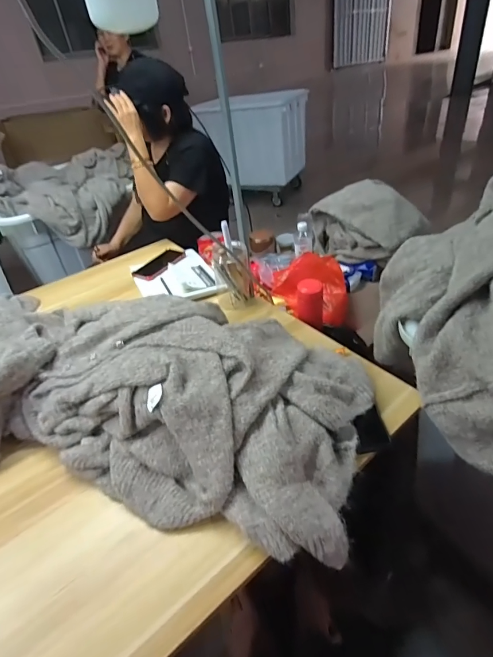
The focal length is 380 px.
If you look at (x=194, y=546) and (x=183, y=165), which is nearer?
(x=194, y=546)

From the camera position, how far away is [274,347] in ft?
2.16

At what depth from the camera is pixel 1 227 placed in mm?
1476

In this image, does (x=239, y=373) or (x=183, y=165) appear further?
(x=183, y=165)

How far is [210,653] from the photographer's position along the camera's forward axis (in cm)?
98.6

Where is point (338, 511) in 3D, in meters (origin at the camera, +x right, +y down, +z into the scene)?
(0.131, 0.253, 0.535)

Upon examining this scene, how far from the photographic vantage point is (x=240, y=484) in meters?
0.55

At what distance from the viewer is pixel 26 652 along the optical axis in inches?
18.46

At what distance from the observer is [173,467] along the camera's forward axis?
1.877ft

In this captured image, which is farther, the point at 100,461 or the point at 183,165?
the point at 183,165

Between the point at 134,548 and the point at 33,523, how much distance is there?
0.527 feet

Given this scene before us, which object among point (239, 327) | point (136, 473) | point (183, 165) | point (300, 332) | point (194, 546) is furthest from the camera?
point (183, 165)

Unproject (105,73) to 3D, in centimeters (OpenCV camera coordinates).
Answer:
(-77.2, -142.0, 203.9)

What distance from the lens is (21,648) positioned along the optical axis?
0.47 m

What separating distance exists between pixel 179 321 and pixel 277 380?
0.21 metres

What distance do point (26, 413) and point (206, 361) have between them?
1.082 ft

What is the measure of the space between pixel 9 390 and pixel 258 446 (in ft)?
1.43

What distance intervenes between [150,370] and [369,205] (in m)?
0.91

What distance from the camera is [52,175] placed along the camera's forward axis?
1.86 meters

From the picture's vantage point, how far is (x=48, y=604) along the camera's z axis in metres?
0.50

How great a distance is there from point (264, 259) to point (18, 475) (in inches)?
32.01

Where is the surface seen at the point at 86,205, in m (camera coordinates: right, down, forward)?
(-0.638, -0.498, 1.519)

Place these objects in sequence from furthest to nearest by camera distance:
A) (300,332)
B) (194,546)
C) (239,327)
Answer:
(300,332) → (239,327) → (194,546)
